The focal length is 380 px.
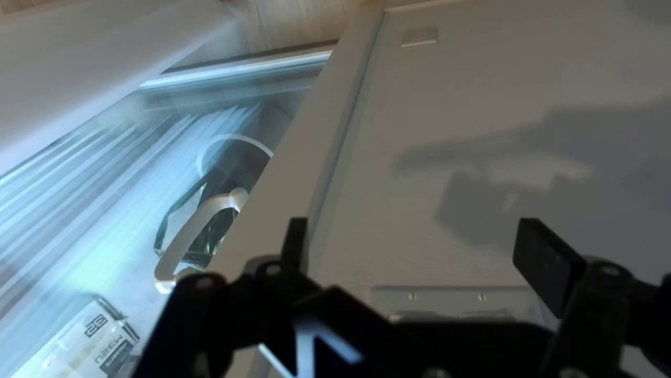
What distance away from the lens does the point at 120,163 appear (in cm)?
128.6

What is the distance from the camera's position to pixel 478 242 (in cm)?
31.0

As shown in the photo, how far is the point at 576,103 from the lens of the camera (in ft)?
1.490

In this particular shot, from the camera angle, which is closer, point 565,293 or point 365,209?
point 565,293

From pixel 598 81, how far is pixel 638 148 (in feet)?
0.540

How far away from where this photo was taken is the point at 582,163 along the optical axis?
1.188 ft

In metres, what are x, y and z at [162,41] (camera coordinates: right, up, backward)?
(-0.436, 0.368, -0.955)

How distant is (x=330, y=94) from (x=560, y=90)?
321 mm

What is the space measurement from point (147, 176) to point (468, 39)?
1021 mm

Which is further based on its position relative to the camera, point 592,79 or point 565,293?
point 592,79

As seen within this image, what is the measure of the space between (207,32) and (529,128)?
100.7 centimetres

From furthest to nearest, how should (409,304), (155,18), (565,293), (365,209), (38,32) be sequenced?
(155,18)
(38,32)
(365,209)
(409,304)
(565,293)

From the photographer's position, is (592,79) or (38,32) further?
(38,32)

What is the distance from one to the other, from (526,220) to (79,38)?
2.952ft

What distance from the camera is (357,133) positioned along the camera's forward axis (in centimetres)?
50.8

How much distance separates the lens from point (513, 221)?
32.0 centimetres

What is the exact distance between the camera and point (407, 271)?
11.85 inches

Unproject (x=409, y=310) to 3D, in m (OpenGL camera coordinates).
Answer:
(0.048, -0.082, -0.263)

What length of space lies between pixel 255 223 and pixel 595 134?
14.07 inches

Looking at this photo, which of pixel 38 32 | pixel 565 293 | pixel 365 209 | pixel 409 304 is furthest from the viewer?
pixel 38 32

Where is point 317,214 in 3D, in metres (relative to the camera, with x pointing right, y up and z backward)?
(-0.021, -0.024, -0.380)

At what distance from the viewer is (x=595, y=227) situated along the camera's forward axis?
297mm

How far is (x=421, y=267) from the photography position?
301 millimetres
